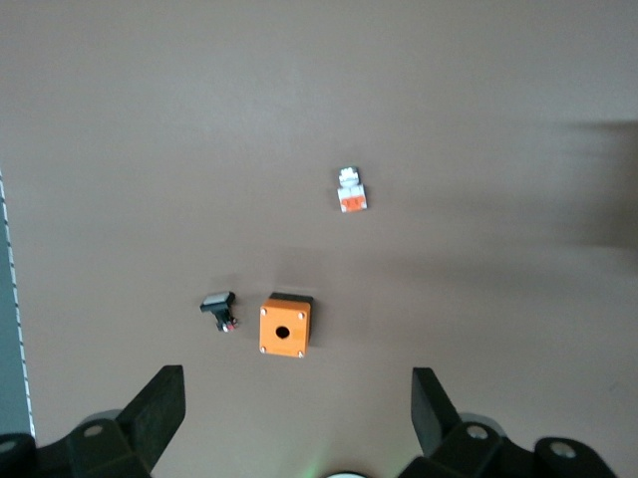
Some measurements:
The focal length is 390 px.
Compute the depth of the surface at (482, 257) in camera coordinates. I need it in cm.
It's 58.2 centimeters away.
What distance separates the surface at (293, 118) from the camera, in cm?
Close to 57.2 centimeters.
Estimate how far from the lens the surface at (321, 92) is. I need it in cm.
55.8 centimeters.
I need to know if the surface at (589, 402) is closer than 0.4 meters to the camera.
No.
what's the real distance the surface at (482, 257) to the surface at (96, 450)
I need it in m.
Straight line: 0.572 meters.
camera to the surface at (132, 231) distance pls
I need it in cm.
I'd estimate 65.0 centimeters.
